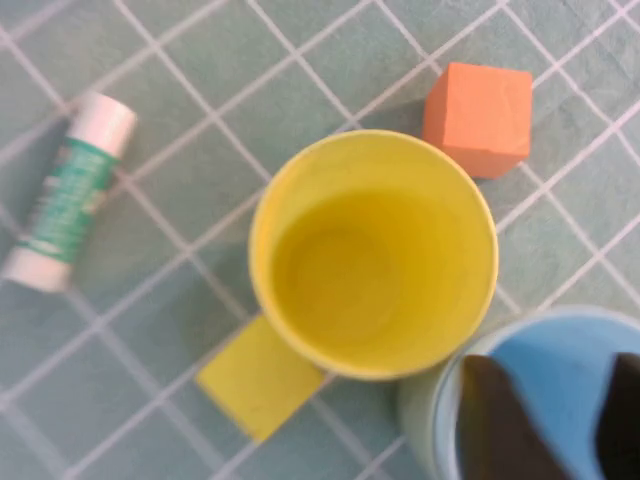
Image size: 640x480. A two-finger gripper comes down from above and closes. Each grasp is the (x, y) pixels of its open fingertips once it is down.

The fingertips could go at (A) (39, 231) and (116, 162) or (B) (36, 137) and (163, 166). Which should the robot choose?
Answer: B

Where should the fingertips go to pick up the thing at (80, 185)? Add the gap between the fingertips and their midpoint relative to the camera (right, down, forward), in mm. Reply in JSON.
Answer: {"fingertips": [[29, 178], [127, 214]], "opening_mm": 42, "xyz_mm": [-102, -22, 256]}

